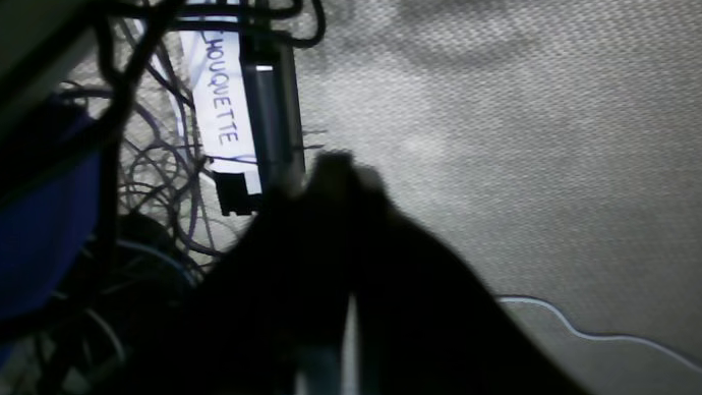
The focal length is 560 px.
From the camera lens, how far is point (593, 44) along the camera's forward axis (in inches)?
22.57

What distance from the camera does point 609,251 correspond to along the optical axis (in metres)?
0.715

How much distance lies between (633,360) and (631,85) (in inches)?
17.60

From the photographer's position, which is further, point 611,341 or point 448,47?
point 611,341

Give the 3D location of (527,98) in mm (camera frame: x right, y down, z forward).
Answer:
(185, -103, 604)

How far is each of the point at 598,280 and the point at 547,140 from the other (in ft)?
0.758

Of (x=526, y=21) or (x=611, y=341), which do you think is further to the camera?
(x=611, y=341)

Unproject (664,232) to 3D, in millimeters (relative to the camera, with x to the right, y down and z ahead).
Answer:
(386, 45, 698)

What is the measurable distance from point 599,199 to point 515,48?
221 millimetres

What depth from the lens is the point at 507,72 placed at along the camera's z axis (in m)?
0.589

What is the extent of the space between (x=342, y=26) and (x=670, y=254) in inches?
19.75

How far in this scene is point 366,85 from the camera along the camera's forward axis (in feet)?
1.952

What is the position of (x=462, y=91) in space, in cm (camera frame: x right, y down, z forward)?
(11.6, -11.0, 60.0)

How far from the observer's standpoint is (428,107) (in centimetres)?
61.0

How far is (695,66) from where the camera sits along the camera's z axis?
0.584m

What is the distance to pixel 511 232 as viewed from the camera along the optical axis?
700 millimetres

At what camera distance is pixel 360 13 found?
55.6 cm

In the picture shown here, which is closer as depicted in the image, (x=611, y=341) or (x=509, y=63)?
(x=509, y=63)

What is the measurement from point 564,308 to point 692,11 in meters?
0.395

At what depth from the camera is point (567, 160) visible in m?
0.645

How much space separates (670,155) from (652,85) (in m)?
0.094
